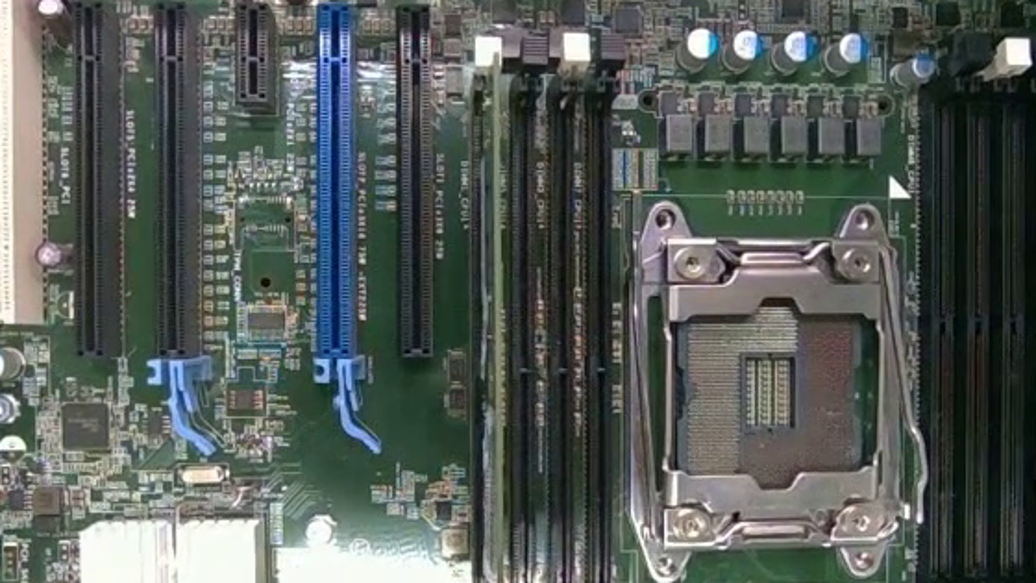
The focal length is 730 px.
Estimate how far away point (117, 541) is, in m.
0.185
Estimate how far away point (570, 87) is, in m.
0.187
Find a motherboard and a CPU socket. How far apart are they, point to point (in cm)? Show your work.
Motherboard: pixel (574, 243), depth ≈ 19.6 cm
CPU socket: pixel (772, 415), depth ≈ 19.8 cm
Gap across the image ≈ 7.2 cm
Depth gap = 19.8 - 19.6 = 0.2 cm
Distance = √(gap across the image² + depth gap²) = √(7.2² + 0.2²) = 7.2 cm
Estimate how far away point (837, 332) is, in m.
0.198
